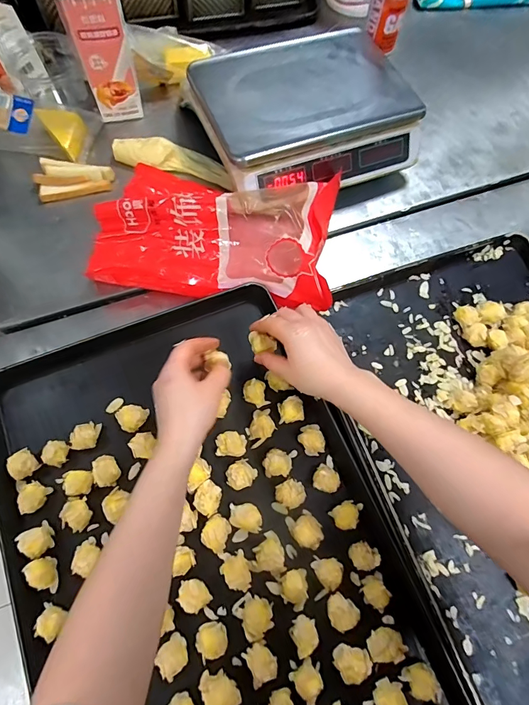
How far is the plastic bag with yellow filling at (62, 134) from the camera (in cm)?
64.7
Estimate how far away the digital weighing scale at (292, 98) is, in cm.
66.3
